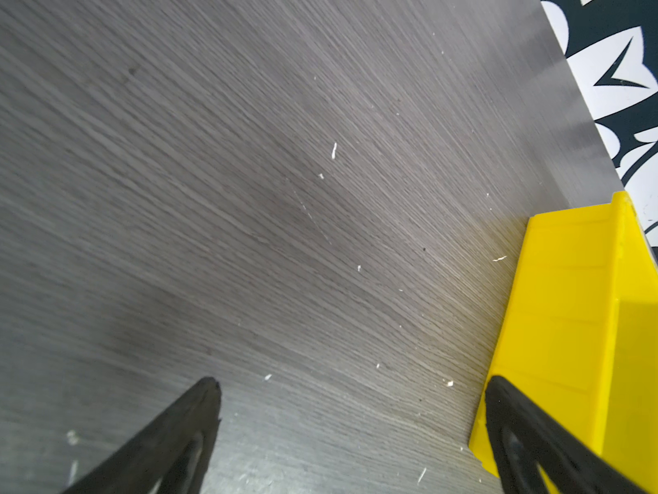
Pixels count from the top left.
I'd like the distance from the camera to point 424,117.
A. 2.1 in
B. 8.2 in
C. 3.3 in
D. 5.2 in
B
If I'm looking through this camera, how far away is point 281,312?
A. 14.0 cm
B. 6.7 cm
A
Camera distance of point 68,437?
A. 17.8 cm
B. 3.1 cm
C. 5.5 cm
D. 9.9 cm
D
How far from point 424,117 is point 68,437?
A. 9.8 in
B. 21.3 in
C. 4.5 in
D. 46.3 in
A
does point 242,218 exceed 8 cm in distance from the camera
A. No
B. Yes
B
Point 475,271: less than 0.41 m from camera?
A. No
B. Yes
B
